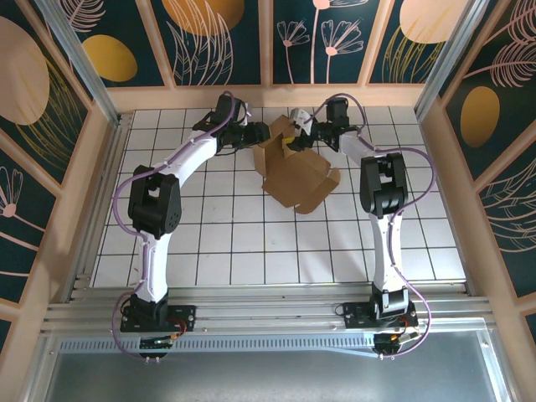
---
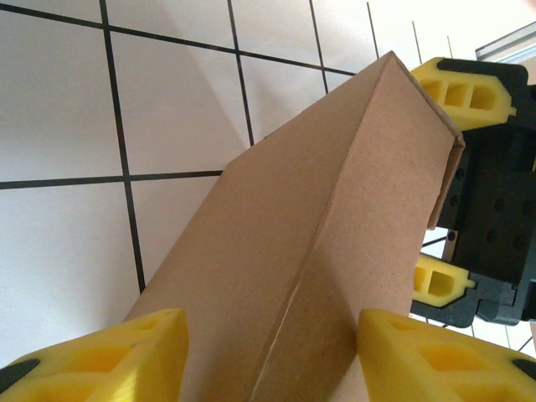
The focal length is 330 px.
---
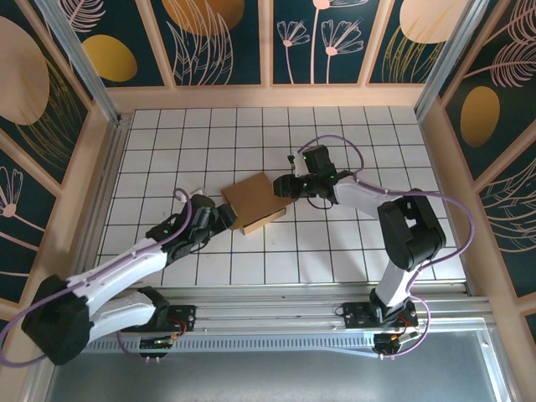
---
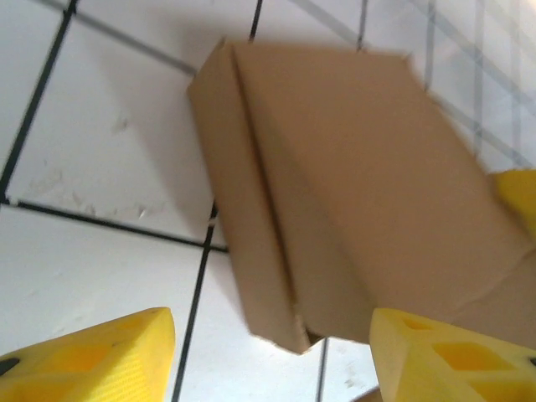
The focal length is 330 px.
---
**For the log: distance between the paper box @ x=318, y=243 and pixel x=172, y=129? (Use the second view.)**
17.3 cm.

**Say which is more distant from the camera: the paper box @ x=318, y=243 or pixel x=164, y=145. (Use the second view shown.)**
Pixel x=164, y=145.

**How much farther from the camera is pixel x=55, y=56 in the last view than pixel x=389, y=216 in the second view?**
5.4 cm.

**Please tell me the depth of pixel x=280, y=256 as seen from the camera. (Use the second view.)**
9.8 cm.

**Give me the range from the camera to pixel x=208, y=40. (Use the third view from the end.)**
25.6 cm.

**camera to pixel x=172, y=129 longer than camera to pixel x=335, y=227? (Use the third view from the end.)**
Yep.

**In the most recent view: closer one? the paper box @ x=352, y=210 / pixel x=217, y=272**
The paper box @ x=352, y=210.

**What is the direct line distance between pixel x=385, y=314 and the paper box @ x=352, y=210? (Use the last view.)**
6.4 cm.

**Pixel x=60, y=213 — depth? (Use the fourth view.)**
15.5 cm.

